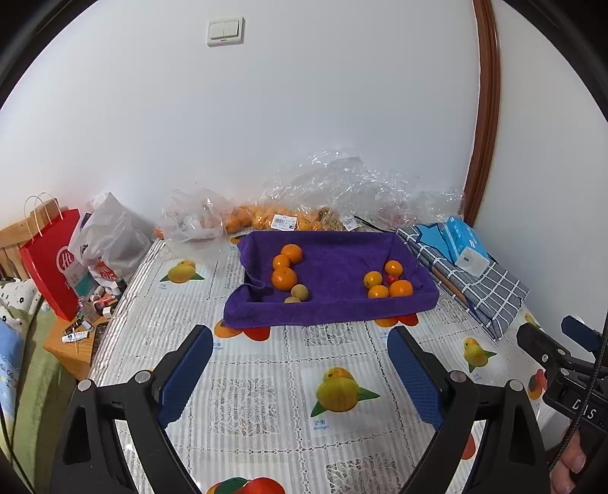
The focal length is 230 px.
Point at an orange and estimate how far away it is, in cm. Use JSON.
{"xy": [284, 278], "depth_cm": 37.2}
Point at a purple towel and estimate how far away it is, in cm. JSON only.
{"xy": [334, 265], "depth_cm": 45.2}
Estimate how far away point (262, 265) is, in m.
0.437
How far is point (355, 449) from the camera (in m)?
0.189
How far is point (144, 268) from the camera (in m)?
0.409
